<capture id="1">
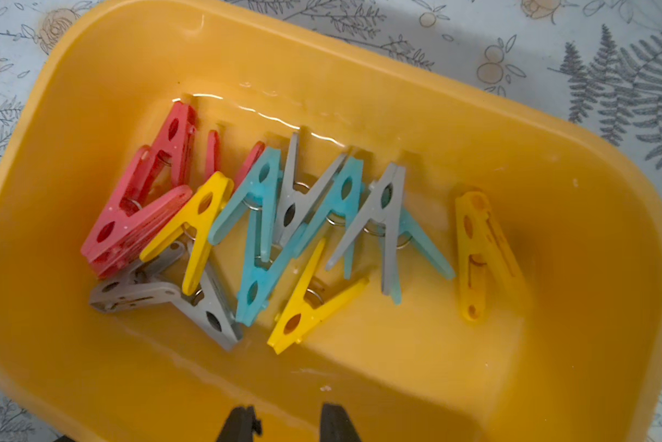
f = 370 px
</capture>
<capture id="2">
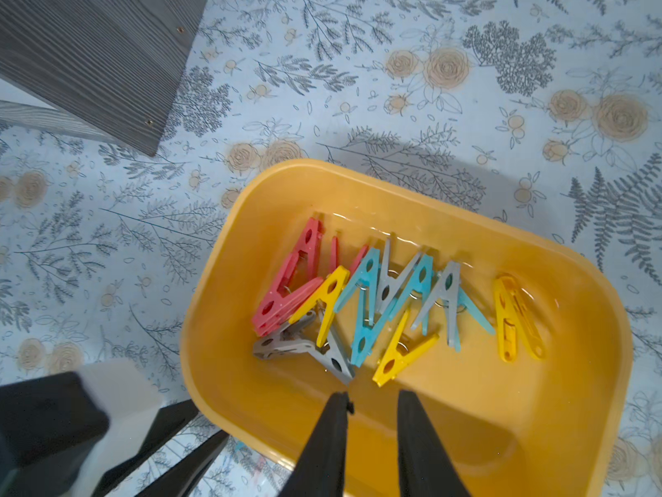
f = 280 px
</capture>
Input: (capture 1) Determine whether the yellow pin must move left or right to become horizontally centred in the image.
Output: Left
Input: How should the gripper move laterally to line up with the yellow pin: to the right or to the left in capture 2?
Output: Right
